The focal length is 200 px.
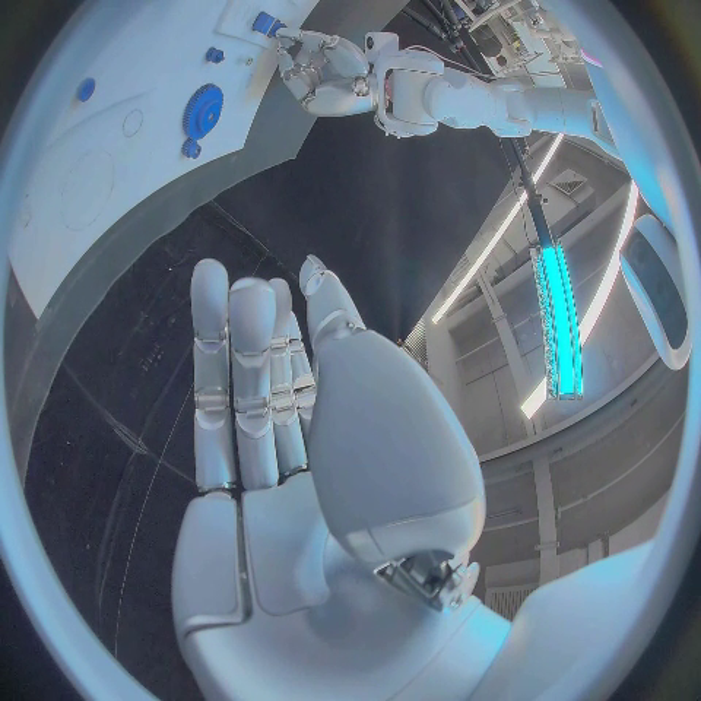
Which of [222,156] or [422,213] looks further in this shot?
[422,213]

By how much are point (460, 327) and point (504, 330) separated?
1.006 m

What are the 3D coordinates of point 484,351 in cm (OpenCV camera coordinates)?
(203.2, 1.3, 244.3)

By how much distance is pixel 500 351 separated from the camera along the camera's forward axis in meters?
2.243

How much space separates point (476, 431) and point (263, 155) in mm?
2918

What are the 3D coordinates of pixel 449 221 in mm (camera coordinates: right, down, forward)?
(671, -660, 1056)

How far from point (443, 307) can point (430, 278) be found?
4.673 ft

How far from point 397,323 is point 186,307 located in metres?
1.314

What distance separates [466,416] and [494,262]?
2.146 metres

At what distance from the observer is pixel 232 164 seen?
0.986 ft

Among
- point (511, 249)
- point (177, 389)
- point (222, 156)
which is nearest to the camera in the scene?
point (222, 156)

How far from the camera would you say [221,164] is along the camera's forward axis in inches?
10.37

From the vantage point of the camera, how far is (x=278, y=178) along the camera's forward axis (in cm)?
82.0

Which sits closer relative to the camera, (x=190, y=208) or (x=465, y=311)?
(x=190, y=208)

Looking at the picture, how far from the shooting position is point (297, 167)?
805mm

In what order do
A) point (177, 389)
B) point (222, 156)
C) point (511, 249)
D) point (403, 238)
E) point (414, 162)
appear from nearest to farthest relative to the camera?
1. point (222, 156)
2. point (177, 389)
3. point (414, 162)
4. point (403, 238)
5. point (511, 249)

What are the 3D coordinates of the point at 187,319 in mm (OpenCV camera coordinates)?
(-656, -104, 672)

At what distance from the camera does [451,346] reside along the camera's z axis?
111.31 inches

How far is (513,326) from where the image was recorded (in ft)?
6.604

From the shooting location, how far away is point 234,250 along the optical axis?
90.0 centimetres

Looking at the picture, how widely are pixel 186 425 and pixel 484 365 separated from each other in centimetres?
315.7

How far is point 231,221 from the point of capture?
0.865 m

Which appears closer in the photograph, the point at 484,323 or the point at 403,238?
the point at 403,238
